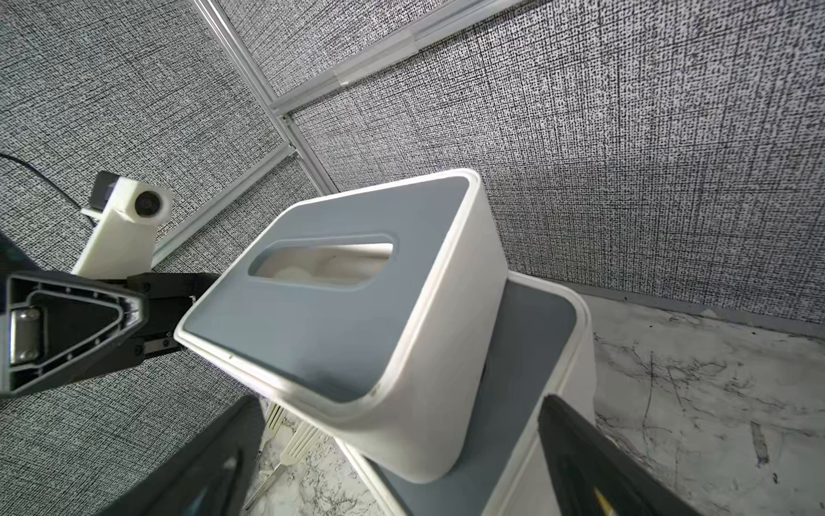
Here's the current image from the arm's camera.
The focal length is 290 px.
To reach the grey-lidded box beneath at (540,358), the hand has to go right.
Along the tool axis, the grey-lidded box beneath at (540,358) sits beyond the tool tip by 32 mm.
